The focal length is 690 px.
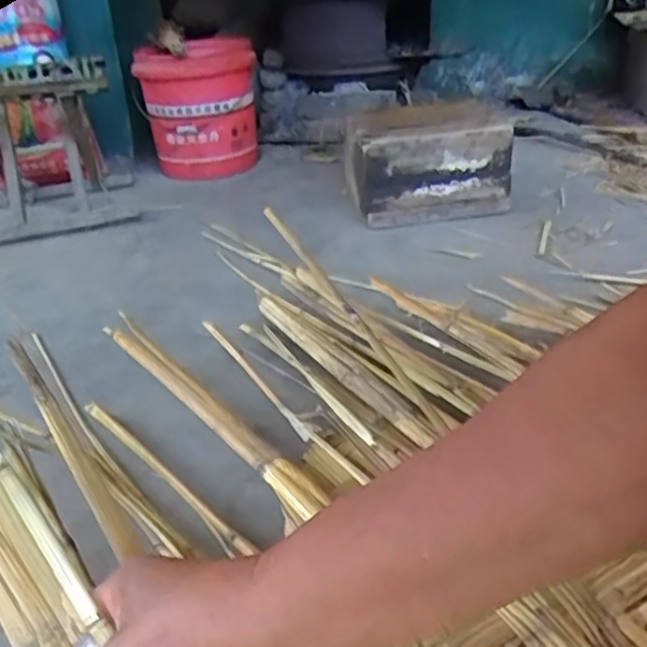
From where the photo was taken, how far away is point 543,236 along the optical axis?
3.636ft

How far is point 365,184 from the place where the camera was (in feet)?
3.819

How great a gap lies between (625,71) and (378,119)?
45.14 inches

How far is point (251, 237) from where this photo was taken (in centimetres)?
124.0

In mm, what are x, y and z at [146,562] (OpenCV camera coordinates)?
(-77, 104, 299)

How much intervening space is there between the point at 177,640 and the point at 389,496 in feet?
0.309

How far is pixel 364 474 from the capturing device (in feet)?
1.896

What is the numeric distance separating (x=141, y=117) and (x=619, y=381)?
1.817 meters

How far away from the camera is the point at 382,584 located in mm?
250

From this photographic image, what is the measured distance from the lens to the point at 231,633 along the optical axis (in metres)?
0.249

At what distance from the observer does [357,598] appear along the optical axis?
25.0 centimetres

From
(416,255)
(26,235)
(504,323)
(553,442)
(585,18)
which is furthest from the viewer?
(585,18)

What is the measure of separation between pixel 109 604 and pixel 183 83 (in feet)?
4.320

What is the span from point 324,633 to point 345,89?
1.693 meters

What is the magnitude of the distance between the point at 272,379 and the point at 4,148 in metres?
0.885

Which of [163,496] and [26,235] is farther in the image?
[26,235]

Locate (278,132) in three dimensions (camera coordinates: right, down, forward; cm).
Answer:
(-12.8, -54.1, 194.4)

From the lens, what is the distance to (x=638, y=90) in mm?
1892

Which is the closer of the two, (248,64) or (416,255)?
(416,255)

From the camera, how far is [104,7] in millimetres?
1510

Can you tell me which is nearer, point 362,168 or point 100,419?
point 100,419

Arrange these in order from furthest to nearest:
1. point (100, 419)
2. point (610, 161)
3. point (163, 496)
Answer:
point (610, 161)
point (100, 419)
point (163, 496)

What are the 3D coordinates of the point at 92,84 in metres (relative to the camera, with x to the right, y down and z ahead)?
(-0.417, -0.430, 1.239)
